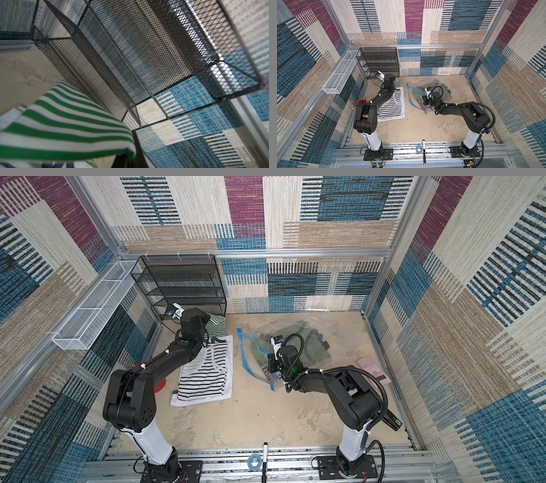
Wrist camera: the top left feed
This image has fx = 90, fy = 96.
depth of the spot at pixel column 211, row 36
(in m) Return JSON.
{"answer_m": 0.225}
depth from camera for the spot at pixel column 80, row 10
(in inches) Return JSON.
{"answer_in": 11.6}
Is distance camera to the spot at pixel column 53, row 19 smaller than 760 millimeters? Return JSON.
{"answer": true}
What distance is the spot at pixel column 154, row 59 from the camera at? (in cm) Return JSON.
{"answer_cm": 28.8}
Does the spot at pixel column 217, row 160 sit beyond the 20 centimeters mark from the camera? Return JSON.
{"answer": true}
